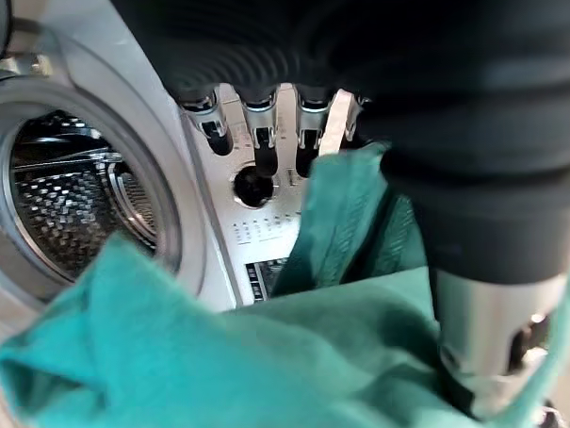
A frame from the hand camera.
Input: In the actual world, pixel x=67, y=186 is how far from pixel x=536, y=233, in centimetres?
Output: Best guess: 66.0 cm.
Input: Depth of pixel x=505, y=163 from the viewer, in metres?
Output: 0.054 m or so.
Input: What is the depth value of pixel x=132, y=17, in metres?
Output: I'd say 0.071 m.
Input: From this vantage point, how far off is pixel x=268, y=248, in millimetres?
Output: Looks like 366 mm.
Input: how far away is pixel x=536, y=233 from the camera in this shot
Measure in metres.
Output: Pixel x=536, y=233 sits about 0.057 m away.
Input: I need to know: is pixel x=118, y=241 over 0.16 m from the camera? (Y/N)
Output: N
